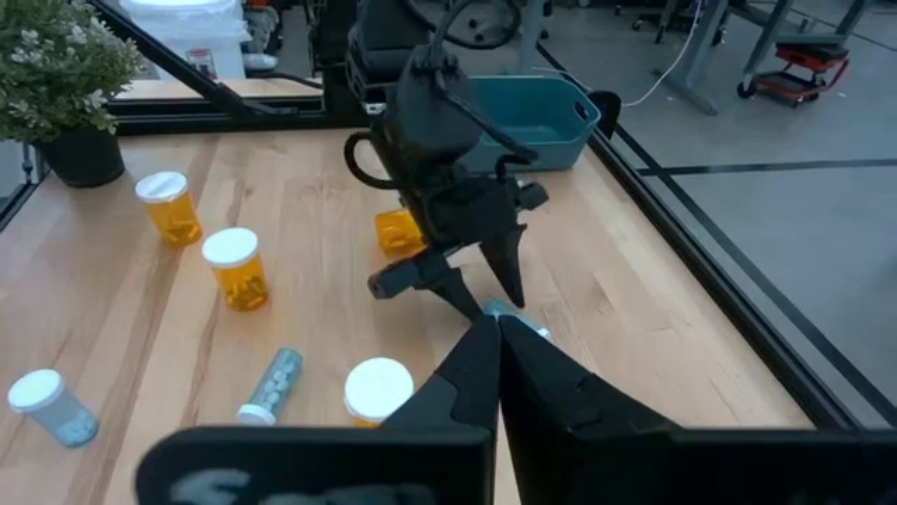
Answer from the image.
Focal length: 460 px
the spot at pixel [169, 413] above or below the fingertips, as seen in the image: Below.
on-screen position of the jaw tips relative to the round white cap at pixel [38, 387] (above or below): Above.
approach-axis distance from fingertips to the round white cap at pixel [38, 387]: 0.140 metres.
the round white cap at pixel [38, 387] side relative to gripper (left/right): Left.
